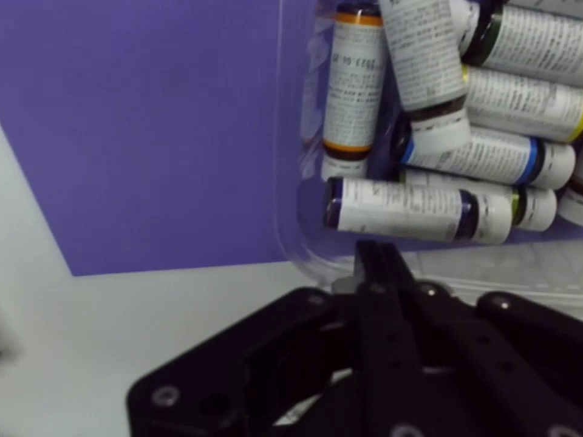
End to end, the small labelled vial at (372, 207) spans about 8.2cm.
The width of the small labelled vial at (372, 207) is 2.3cm.
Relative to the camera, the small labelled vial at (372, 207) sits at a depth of 18.4cm.
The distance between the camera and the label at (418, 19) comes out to 15.0cm.
